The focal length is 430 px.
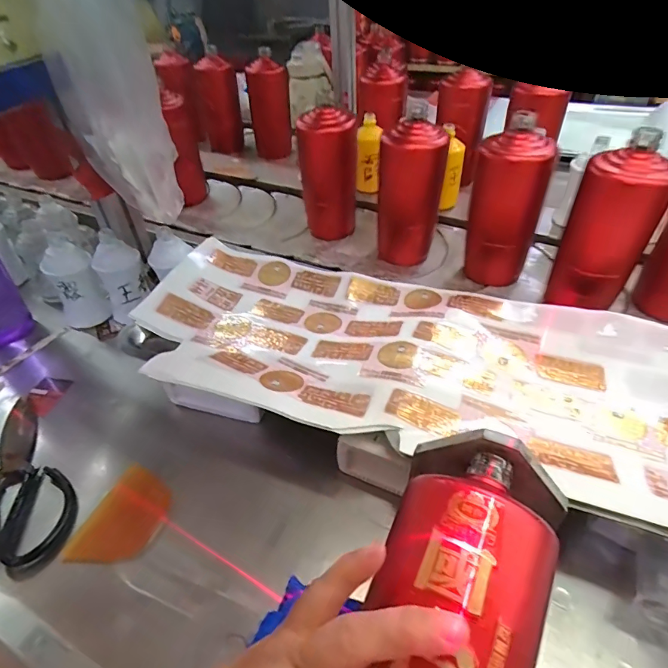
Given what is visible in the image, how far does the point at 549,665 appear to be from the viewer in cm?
27.9

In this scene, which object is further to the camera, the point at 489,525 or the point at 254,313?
the point at 254,313

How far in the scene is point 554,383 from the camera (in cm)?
39.2

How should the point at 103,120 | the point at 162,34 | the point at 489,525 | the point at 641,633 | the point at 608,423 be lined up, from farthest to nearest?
the point at 162,34
the point at 103,120
the point at 608,423
the point at 641,633
the point at 489,525

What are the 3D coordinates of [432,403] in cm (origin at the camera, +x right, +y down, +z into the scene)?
(8.4, 5.9, 36.6)

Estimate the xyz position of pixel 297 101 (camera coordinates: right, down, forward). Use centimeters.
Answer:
(-8.5, -54.7, 101.6)

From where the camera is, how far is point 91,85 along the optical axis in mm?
392

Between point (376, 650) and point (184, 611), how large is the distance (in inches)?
7.80

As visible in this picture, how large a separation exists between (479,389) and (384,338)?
106 millimetres

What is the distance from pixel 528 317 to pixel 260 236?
40.1 cm

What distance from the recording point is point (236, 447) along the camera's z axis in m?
0.41

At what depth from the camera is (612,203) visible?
43.0cm

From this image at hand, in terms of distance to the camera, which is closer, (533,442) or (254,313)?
(533,442)

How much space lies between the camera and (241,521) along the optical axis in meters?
0.36

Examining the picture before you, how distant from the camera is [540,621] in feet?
0.69

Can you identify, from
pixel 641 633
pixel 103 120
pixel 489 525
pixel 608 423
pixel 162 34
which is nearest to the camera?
pixel 489 525

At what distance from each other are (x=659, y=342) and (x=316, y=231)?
44.3 cm

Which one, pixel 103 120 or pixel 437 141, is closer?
pixel 103 120

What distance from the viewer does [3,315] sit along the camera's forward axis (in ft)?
1.86

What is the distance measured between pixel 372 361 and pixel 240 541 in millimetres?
192

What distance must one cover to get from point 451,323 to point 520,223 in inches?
6.70

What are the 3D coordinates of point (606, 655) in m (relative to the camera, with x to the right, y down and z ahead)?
(0.178, 0.210, 0.281)

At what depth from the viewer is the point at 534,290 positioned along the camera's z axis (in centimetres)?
55.0
